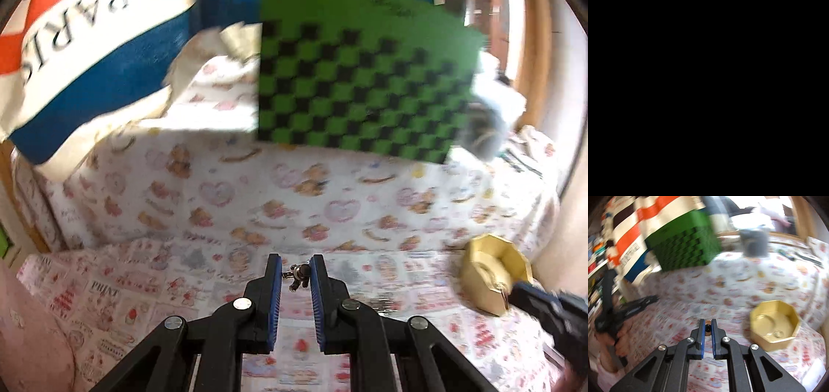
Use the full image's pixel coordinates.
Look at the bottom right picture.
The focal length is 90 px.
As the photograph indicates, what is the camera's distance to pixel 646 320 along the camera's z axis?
30.8cm

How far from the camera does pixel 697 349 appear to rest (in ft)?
0.233

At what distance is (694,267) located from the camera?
9.41 inches

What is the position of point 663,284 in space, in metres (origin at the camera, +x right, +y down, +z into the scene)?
(-0.182, -0.055, 0.341)

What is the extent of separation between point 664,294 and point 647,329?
0.570 ft

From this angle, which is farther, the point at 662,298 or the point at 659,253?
the point at 662,298

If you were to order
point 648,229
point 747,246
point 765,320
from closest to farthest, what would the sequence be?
point 747,246
point 765,320
point 648,229

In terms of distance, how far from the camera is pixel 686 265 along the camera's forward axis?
21.8 cm

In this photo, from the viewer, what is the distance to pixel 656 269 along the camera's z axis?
1.091 feet

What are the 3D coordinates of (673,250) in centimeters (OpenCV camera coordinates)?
(-8.8, -11.9, 19.9)

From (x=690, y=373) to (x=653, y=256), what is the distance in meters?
0.373

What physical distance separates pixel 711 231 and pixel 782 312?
28.7 cm

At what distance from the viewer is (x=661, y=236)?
0.177 m

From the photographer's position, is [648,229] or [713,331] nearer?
[713,331]

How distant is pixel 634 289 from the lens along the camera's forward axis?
19.03 inches

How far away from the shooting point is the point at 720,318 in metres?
0.250

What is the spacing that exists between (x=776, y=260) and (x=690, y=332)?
0.277 m
